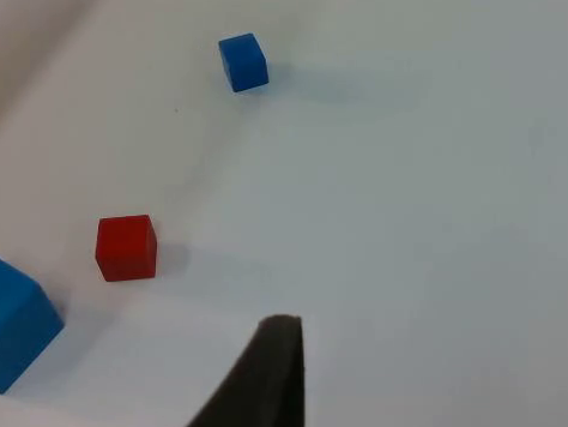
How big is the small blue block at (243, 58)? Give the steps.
Real size: about 4.1 cm
Edge pixels: (237, 35), (252, 88)
Size in the image = sqrt((252 - 237)^2 + (88 - 35)^2) = 55 px
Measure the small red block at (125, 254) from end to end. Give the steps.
Real size: about 3.8 cm
Edge pixels: (123, 217), (128, 280)
Size in the image = sqrt((128 - 123)^2 + (280 - 217)^2) = 63 px
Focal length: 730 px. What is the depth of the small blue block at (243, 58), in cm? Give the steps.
Depth = focal length * real size / size in the image = 730 * 4.1 / 55 = 54.4 cm
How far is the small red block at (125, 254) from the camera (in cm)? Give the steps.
Depth = focal length * real size / size in the image = 730 * 3.8 / 63 = 44.0 cm
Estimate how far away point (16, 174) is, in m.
0.504
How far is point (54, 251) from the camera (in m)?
0.462
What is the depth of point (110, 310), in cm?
43.4
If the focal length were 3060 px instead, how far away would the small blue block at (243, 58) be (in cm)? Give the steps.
Depth = focal length * real size / size in the image = 3060 * 4.1 / 55 = 228.1 cm
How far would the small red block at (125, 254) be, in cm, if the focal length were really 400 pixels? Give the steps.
Depth = focal length * real size / size in the image = 400 * 3.8 / 63 = 24.1 cm
